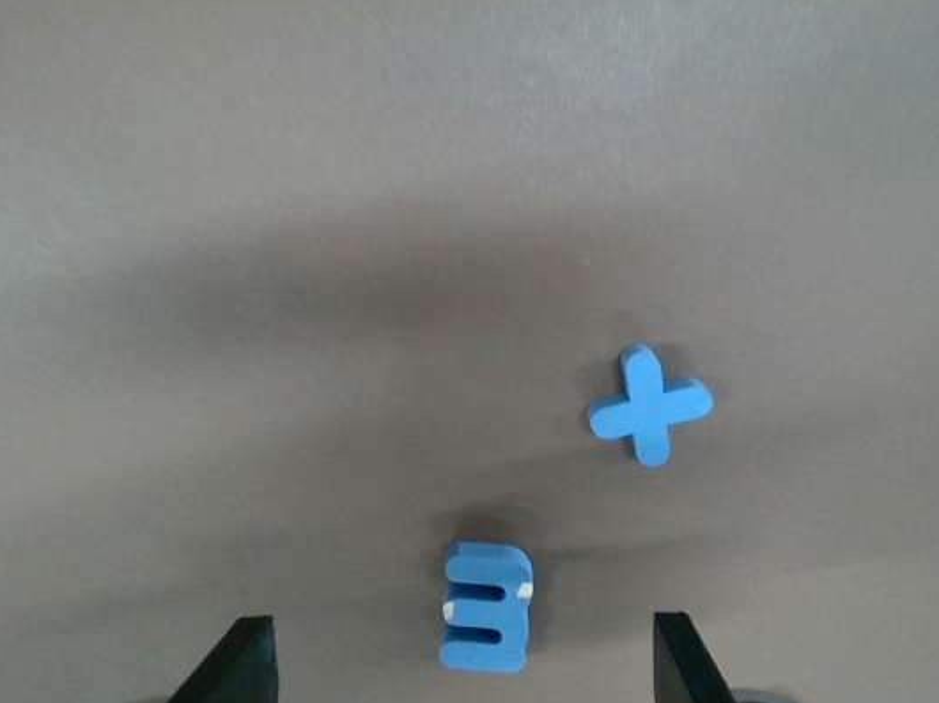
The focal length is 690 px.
Question: Turn the image a quarter turn counterclockwise. Which of the blue letter or the blue plus would then be further left? Format: JSON
Answer: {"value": "the blue plus"}

Question: Numbering them 1 and 2 from the left in this photo, which gets number 1, the blue plus or the blue letter? Format: JSON
Answer: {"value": "the blue letter"}

Question: If you convert top-origin pixel y to y-up coordinates using y' = height - y, which has the smaller y', the blue plus or the blue letter? Format: JSON
Answer: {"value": "the blue letter"}

Question: Scanning the photo from its left edge to its right, does the centre come after or before the blue plus? Format: JSON
Answer: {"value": "before"}

